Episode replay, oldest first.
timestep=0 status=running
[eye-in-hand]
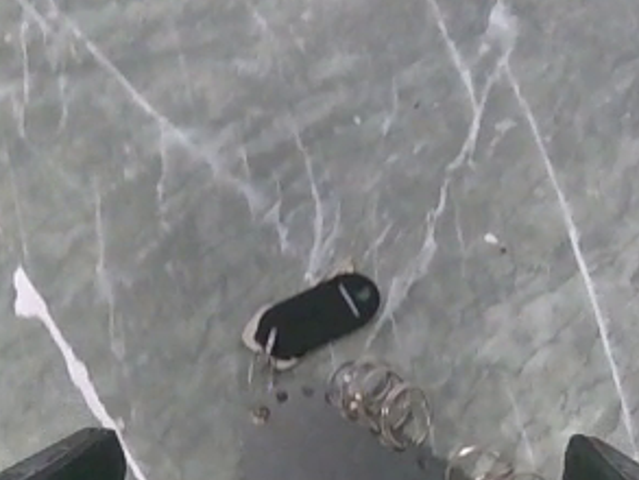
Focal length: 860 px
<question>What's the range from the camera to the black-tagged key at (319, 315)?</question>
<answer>The depth is 32.1 centimetres.</answer>
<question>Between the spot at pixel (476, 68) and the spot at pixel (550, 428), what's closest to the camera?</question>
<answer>That's the spot at pixel (550, 428).</answer>
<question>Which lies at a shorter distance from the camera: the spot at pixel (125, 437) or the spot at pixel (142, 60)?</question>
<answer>The spot at pixel (125, 437) is nearer the lens.</answer>
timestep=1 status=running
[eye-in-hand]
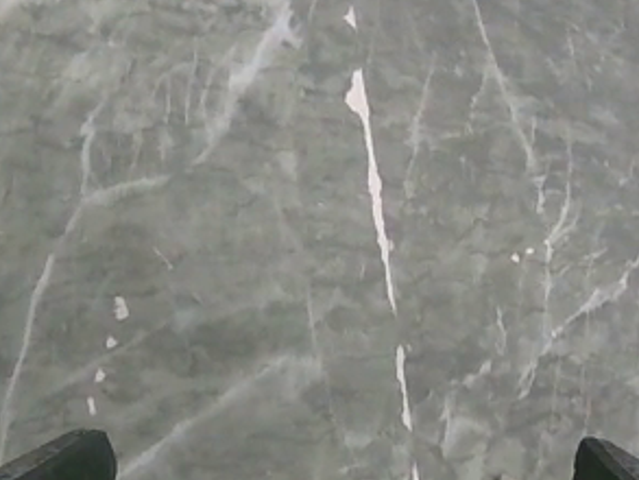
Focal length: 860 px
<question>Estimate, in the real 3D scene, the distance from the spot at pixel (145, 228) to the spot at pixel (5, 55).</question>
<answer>Best guess: 6.3 centimetres.</answer>
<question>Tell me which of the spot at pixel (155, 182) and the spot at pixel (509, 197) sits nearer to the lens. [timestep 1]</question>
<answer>The spot at pixel (155, 182) is closer.</answer>
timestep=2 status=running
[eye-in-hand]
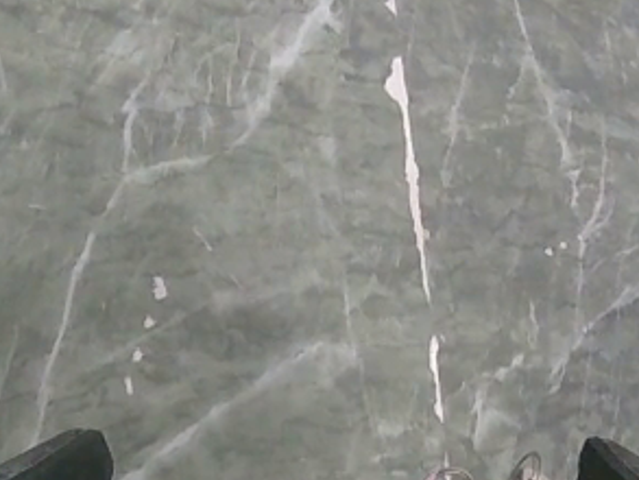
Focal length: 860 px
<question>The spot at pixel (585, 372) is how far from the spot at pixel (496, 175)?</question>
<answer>approx 8.7 centimetres</answer>
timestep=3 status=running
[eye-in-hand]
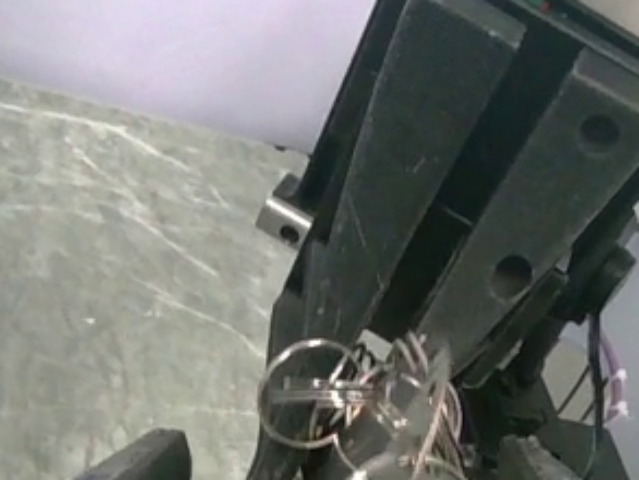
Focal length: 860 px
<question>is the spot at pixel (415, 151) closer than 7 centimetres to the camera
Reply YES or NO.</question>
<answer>NO</answer>
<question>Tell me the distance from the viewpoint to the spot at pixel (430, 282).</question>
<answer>18.0 centimetres or so.</answer>
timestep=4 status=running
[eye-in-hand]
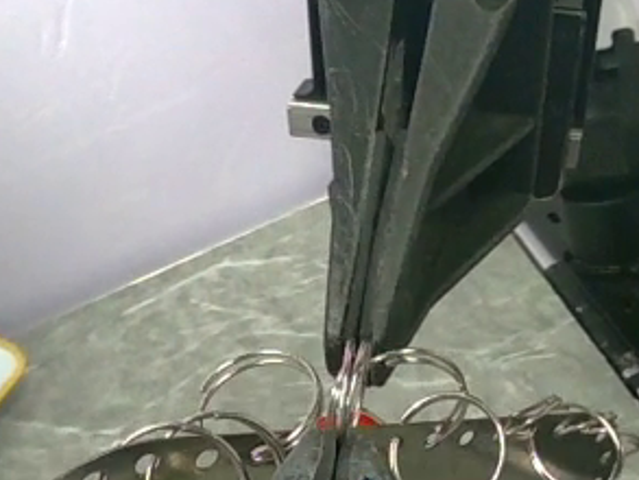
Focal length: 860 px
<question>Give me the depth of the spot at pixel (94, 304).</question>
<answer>I'd say 75.9 centimetres.</answer>
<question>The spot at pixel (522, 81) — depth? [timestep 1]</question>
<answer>The spot at pixel (522, 81) sits about 40.4 centimetres away.</answer>
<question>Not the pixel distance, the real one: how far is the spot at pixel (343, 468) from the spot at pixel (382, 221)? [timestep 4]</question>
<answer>approx 6.0 centimetres</answer>
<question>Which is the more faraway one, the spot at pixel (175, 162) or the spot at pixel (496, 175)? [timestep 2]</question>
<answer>The spot at pixel (496, 175) is deeper.</answer>
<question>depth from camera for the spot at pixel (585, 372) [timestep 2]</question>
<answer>Roughly 33.7 centimetres from the viewpoint.</answer>
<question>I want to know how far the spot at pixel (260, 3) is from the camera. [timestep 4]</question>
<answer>Roughly 73.3 centimetres from the viewpoint.</answer>
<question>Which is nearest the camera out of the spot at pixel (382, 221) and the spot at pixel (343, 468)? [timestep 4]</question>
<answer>the spot at pixel (343, 468)</answer>
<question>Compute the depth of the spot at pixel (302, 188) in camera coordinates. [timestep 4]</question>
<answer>Somewhere near 82.3 centimetres.</answer>
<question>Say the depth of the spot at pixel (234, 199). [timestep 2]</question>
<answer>Approximately 27.5 centimetres.</answer>
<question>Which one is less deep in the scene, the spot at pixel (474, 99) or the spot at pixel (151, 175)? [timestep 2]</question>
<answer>Looks like the spot at pixel (151, 175).</answer>
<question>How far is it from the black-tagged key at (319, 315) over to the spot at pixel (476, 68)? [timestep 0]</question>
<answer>That's roughly 13.5 centimetres.</answer>
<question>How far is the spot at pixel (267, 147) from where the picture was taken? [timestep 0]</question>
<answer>Its depth is about 35.8 centimetres.</answer>
